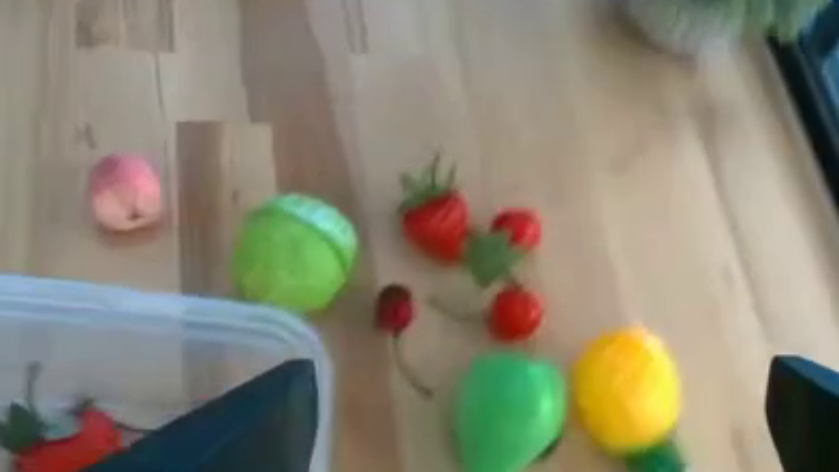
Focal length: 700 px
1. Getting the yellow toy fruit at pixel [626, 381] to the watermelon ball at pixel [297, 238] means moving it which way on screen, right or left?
left
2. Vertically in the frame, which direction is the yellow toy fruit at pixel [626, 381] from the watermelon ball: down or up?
down
